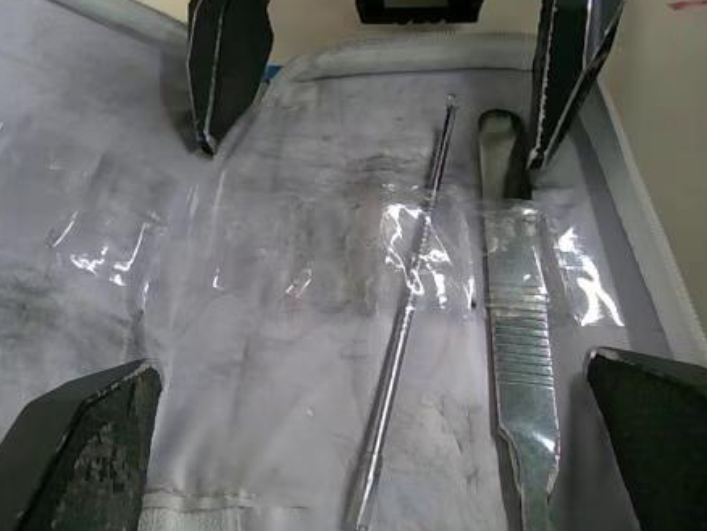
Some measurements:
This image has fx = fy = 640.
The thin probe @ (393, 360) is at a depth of 4.1 inches.
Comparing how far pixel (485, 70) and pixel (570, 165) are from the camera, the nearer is pixel (570, 165).
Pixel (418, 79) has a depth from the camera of 6.6 inches.
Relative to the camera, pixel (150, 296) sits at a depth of 4.5 inches.
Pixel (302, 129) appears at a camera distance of 6.1 inches.
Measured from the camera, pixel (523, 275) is 4.7 inches away.
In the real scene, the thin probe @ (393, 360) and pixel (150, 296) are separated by 1.8 inches, point to point.
